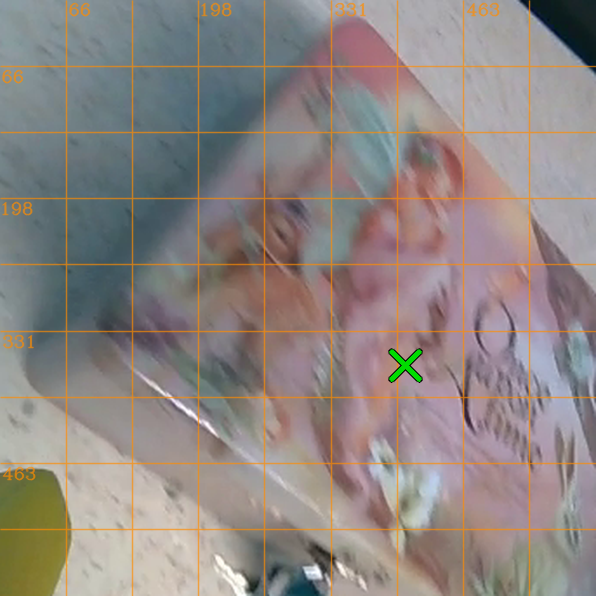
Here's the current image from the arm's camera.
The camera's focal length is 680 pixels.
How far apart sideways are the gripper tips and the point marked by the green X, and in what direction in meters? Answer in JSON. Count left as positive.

{"left_m": -0.003}

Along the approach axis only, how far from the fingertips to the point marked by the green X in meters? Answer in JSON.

{"answer_m": 0.140}

